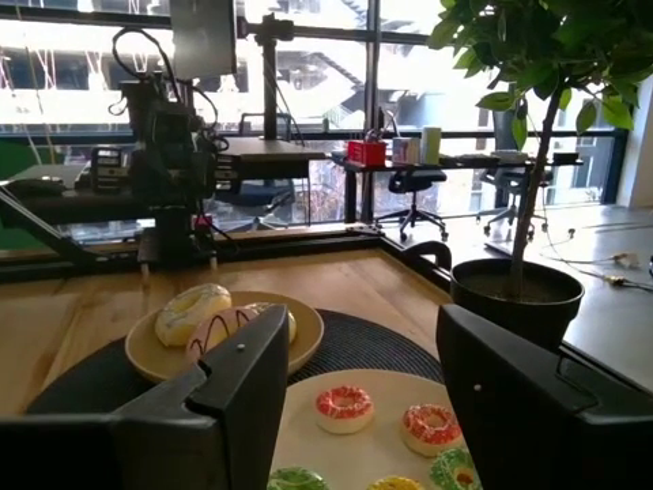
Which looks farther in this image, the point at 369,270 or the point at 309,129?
the point at 309,129

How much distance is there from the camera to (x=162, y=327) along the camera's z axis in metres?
0.463

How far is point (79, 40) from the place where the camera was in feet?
9.725

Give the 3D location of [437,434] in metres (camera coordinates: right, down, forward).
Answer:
(0.082, 0.141, 0.326)

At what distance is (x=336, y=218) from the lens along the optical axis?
351.2cm

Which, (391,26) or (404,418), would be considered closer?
(404,418)

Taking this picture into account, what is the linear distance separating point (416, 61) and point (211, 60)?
9.463 ft

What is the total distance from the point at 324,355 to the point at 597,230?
4.240 m

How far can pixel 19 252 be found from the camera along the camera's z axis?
0.729 metres

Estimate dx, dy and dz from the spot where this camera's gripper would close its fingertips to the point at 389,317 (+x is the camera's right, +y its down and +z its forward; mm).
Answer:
(69, 73, 452)

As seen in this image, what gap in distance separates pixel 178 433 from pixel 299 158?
43.80 inches

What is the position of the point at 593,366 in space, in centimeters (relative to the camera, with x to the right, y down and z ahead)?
(25.2, 11.5, 41.2)

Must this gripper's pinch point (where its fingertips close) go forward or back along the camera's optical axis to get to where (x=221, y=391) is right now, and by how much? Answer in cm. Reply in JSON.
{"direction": "back", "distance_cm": 4.5}

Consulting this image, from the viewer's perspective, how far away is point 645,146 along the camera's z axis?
433.2 centimetres

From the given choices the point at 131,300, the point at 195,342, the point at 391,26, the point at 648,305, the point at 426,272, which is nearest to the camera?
the point at 195,342

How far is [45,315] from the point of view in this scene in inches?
21.76

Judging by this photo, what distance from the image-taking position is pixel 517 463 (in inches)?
2.81

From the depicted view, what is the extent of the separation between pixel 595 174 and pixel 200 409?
17.476 feet

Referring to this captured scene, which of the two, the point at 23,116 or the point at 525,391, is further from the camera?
the point at 23,116

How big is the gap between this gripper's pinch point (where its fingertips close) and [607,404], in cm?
5.7

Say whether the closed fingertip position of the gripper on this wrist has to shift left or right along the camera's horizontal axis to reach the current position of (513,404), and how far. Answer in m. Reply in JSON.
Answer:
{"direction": "right", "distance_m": 0.020}

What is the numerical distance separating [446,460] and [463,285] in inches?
7.31

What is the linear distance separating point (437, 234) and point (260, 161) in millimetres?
2711

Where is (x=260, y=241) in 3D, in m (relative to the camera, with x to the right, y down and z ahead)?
(-0.122, -0.006, 0.821)

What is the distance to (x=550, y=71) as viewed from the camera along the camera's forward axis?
13.03 inches

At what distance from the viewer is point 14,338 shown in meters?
0.496

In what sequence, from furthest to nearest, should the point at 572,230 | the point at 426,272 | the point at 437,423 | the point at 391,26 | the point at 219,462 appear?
1. the point at 572,230
2. the point at 391,26
3. the point at 426,272
4. the point at 437,423
5. the point at 219,462
